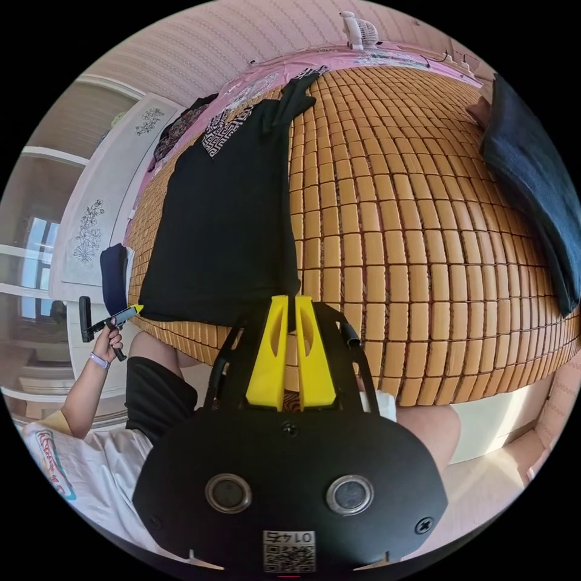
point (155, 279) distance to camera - 337 mm.
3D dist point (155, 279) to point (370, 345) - 458 mm.
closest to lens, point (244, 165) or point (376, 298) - Point (376, 298).
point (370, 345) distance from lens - 158 mm.
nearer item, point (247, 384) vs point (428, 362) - Point (247, 384).
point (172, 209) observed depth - 345 mm.
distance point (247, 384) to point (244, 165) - 344 mm.
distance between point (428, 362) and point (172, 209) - 574 mm.
